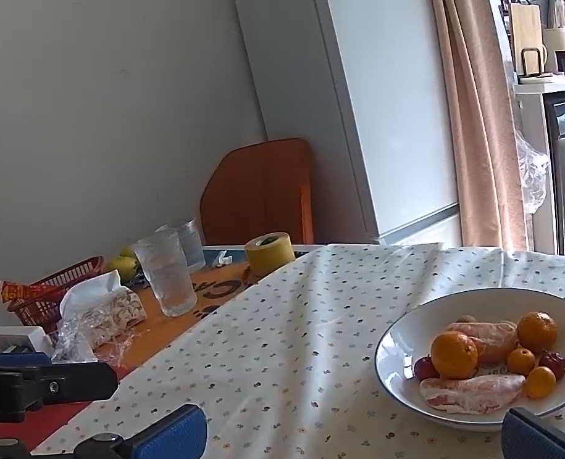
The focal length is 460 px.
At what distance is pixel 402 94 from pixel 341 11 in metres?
0.29

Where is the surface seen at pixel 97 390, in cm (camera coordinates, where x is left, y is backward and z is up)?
(9.5, -20.7, -7.6)

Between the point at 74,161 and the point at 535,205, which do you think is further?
the point at 535,205

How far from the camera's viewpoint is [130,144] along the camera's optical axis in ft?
4.77

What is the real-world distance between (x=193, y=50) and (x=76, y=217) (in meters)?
0.67

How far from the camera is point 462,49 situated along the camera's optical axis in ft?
4.04

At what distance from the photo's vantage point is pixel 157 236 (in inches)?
28.40

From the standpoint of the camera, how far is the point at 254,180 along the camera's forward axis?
4.819 ft

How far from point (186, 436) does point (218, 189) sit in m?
1.47

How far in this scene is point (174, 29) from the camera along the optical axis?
1459 millimetres

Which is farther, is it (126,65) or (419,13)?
(126,65)

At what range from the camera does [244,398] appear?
449 millimetres

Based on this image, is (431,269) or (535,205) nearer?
(431,269)

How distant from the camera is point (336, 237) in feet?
4.59

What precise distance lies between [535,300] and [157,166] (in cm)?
131.7

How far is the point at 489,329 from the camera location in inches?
15.27

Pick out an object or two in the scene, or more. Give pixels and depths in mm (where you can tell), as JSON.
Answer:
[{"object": "flowered tablecloth", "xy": [314, 324], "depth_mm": 540}, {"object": "white bowl", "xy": [394, 348], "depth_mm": 415}, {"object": "red basket", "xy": [60, 285]}, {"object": "yellow tape roll", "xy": [269, 251], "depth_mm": 765}]

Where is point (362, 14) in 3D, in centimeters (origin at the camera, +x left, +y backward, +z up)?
(-19.1, -113.3, 58.5)
